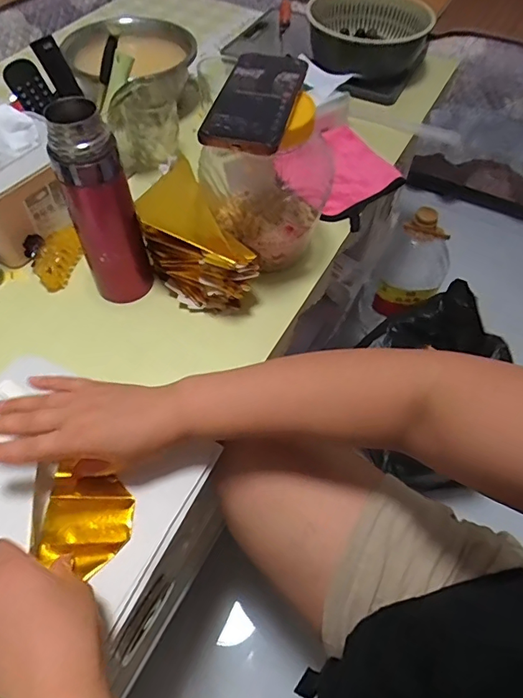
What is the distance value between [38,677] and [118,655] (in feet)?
1.12

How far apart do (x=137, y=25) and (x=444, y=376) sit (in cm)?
79.2

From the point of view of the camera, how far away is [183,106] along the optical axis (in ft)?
2.67

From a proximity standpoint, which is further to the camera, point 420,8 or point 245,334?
point 420,8

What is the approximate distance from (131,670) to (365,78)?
99.4 centimetres

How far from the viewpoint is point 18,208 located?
1.795ft

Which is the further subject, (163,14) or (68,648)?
(163,14)

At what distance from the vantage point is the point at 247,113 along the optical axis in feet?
1.42

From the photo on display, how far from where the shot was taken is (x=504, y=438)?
11.80 inches

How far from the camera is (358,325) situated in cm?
110.6

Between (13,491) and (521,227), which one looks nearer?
(13,491)

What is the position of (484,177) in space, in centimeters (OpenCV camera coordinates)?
(65.3, -50.1, 137.1)

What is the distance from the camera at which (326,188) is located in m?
0.53

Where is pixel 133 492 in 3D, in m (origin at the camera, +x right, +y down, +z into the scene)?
(-0.117, 0.131, 0.426)

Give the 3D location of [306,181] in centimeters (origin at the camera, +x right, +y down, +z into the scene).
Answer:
(5.2, -19.3, 54.0)

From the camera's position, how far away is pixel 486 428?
31.1cm

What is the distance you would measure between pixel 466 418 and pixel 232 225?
312mm

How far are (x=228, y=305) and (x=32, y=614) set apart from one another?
0.35 metres

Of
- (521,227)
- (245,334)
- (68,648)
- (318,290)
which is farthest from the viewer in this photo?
(521,227)

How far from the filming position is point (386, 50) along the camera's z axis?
0.79 metres

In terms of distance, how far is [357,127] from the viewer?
811 millimetres

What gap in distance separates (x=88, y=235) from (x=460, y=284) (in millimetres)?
711

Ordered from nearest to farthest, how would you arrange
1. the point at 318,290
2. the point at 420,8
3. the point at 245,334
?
the point at 245,334
the point at 318,290
the point at 420,8
